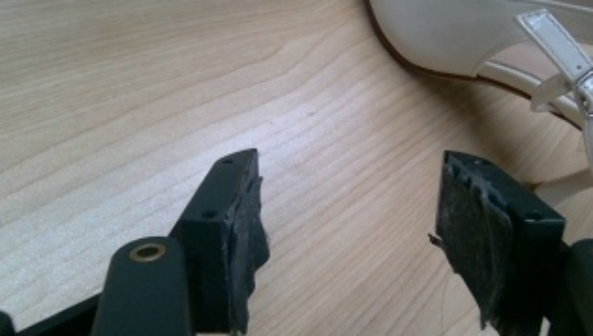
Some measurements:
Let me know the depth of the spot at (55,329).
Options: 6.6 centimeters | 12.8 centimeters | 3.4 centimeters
6.6 centimeters
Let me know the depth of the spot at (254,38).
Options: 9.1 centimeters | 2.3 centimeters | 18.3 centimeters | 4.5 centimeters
18.3 centimeters
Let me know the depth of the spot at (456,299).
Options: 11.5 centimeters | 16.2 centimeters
16.2 centimeters
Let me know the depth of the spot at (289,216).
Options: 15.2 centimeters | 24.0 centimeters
15.2 centimeters
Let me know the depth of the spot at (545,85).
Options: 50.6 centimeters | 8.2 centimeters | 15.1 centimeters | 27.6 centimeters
15.1 centimeters
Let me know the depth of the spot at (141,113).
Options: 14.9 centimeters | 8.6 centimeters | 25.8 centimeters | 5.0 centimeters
14.9 centimeters
